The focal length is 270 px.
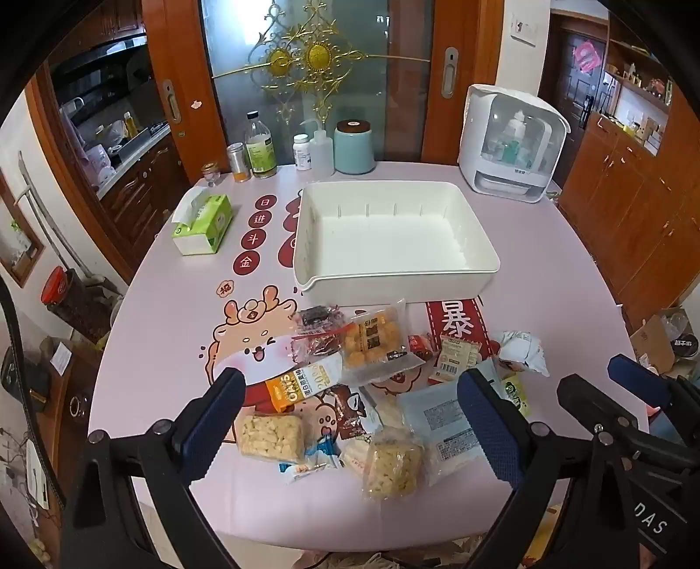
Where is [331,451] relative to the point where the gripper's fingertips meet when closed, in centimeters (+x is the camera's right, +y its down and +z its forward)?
(-2.0, 15.4, 16.0)

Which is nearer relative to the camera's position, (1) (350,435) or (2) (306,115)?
(1) (350,435)

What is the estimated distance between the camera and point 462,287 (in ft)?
1.315

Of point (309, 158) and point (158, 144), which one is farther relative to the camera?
point (158, 144)

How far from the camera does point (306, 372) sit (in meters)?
0.351

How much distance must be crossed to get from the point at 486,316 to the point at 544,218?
439mm

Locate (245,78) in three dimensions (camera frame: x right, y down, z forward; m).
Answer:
(-0.285, -0.606, 0.523)

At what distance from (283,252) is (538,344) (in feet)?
1.538

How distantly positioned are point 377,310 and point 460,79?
2.252 ft

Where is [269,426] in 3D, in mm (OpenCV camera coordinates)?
(-98, 160, 296)

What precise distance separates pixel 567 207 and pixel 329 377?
2498 mm

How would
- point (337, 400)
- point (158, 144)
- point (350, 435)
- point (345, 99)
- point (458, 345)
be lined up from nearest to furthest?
point (350, 435) < point (337, 400) < point (458, 345) < point (345, 99) < point (158, 144)

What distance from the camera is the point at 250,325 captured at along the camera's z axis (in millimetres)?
417

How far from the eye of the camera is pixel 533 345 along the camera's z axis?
0.985ft

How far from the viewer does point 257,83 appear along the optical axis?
54.4 cm

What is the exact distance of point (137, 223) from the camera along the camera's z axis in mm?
1166

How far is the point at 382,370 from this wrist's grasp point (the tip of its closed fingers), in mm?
195

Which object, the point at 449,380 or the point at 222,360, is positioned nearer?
the point at 449,380

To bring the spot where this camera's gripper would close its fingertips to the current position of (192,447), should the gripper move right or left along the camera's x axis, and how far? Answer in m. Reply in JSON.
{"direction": "left", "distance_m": 0.048}

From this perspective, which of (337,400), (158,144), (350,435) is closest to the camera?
(350,435)

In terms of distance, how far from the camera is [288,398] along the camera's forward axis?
32.9 centimetres

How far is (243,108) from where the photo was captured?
1.960 feet

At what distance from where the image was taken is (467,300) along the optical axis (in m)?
0.436

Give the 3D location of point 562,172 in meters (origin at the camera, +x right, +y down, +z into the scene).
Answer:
(2.206, -1.281, 1.885)

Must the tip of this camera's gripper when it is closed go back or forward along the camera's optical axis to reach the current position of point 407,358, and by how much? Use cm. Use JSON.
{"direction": "forward", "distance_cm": 17.9}

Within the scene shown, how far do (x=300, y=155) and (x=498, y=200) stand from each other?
0.556 m

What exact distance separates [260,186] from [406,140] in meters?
0.457
